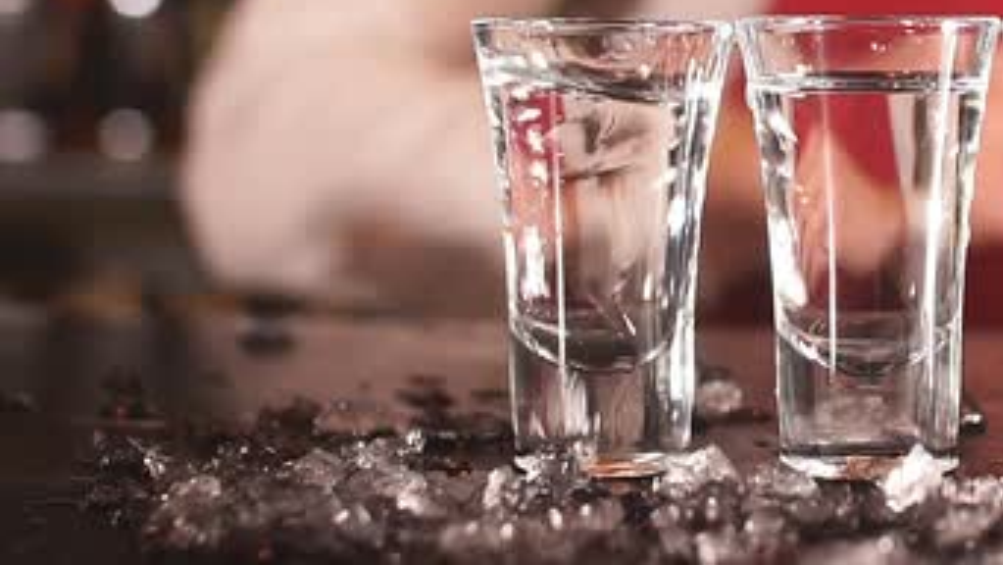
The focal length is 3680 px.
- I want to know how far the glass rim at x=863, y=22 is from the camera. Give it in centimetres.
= 80.1
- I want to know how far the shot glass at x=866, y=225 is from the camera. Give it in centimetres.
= 81.0
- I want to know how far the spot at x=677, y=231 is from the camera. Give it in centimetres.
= 82.1
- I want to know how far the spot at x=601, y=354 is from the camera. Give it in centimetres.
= 81.5
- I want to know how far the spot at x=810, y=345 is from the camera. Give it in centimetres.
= 81.4
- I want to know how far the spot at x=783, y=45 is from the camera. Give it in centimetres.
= 81.3
